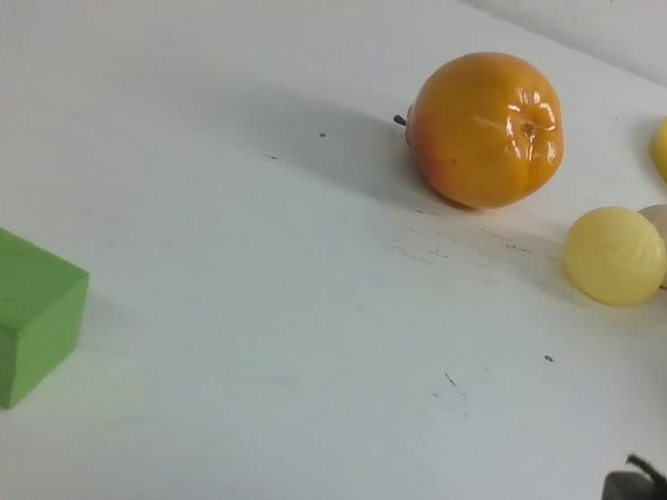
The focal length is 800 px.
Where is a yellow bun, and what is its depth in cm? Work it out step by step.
Location: (614, 242)
Edge pixels: (563, 256), (665, 256)
Size in pixels = 665 − 563 = 102 px
True size ≈ 5.0 cm
Depth = focal length × true size ÷ size in pixels = 800 × 5.0 ÷ 102 = 39.2 cm
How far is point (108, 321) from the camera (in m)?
0.277
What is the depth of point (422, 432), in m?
0.295
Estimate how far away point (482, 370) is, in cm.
33.5
